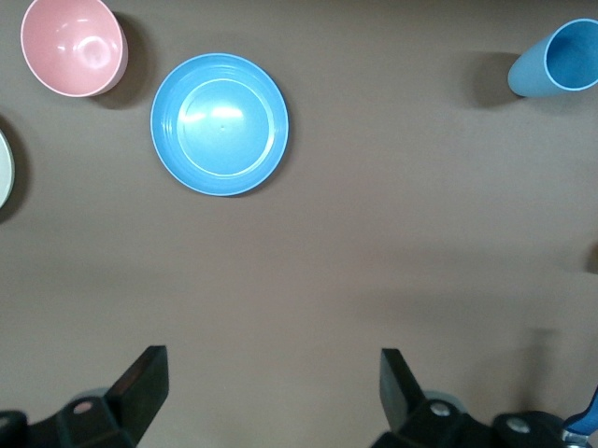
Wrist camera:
**Question:** ok so the point at (x=564, y=136) and the point at (x=327, y=398), which one is further away from the camera in this shot
**Answer:** The point at (x=327, y=398)

**Question:** At what distance from the camera does the point at (x=275, y=307) appear?
**Answer:** 58.1 cm

**Question:** Can you tell how far the point at (x=325, y=387) is from the camera?
**Answer:** 60.2 cm

**Question:** Figure out whether the point at (x=103, y=362) or the point at (x=273, y=63) is nearer the camera.
**Answer:** The point at (x=273, y=63)

**Question:** The point at (x=123, y=303) is how far from the camera?
**Answer:** 58.8 cm

**Question:** How far would I have to move to get from the point at (x=325, y=387) to the point at (x=564, y=136) in a straight line?
**Answer:** 53.6 cm

**Question:** The point at (x=103, y=362) from the point at (x=275, y=307), distance?
**Answer:** 31.2 cm

